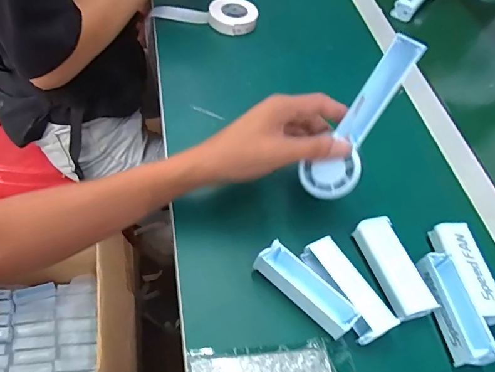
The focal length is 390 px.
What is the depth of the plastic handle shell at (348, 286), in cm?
37.2
